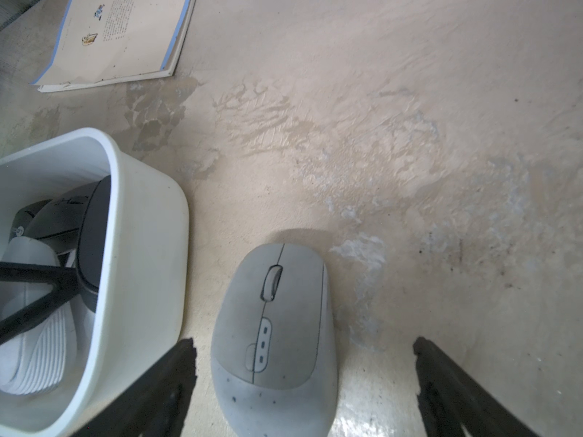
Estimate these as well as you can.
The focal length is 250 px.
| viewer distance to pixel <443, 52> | 14.5 cm |
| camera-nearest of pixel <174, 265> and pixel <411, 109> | pixel <411, 109> |
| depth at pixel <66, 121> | 32.7 cm |
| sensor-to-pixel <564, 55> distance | 11.9 cm |
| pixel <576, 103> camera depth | 11.4 cm |
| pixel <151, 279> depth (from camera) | 15.5 cm |
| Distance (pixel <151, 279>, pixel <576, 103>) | 24.7 cm |
